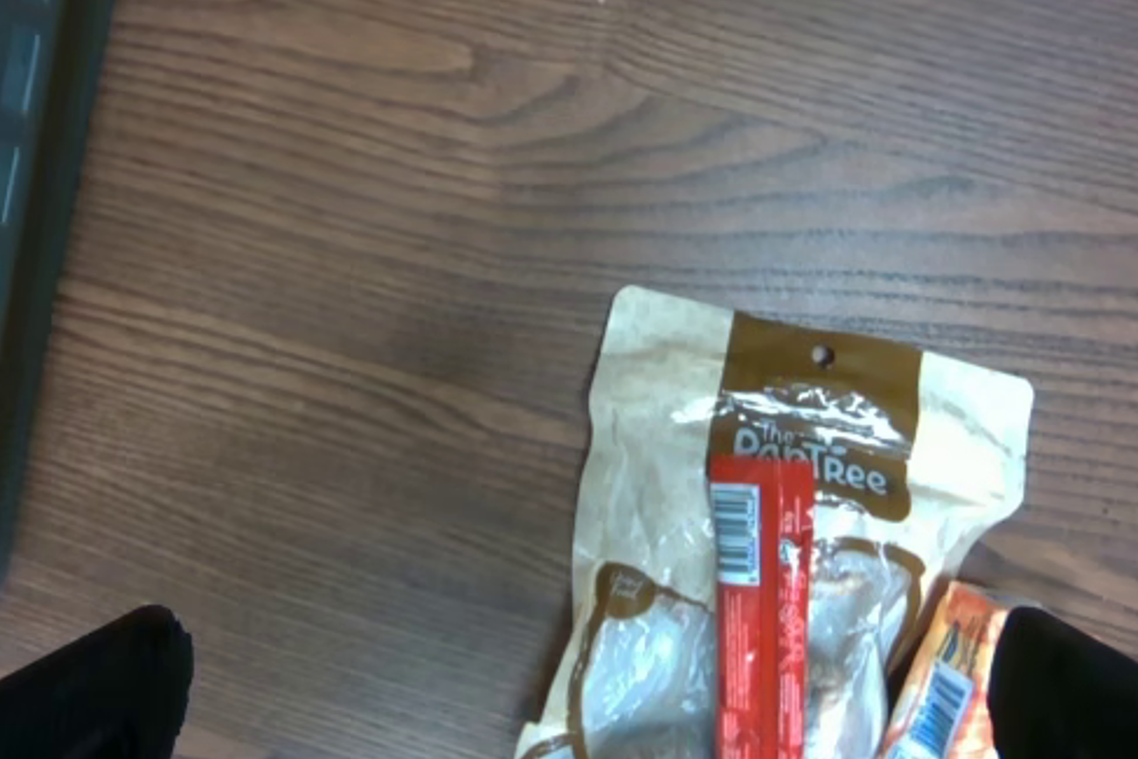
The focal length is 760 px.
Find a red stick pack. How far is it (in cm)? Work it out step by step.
Position in the image: (758, 486)
Edges: (718, 629), (805, 629)
Apparent size = 805 - 718 = 87 px
True size ≈ 2.8 cm
Distance = focal length · true size / apparent size = 760 · 2.8 / 87 = 24.5 cm
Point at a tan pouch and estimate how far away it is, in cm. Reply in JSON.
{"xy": [723, 381], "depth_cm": 26.5}
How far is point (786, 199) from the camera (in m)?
0.27
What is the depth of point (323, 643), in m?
0.30
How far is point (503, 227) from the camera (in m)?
0.28
